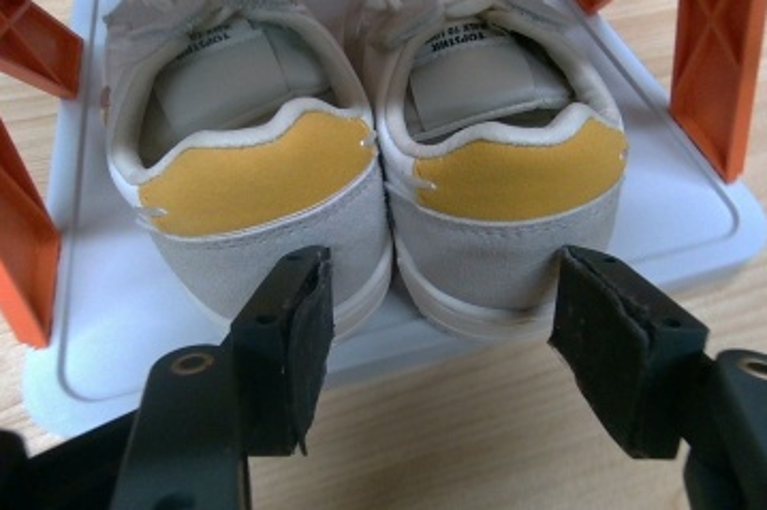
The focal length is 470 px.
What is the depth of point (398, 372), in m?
0.14
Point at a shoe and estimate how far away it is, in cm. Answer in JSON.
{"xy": [244, 163], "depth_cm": 8.6}
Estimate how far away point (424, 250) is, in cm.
10.6
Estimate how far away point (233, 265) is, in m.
0.10
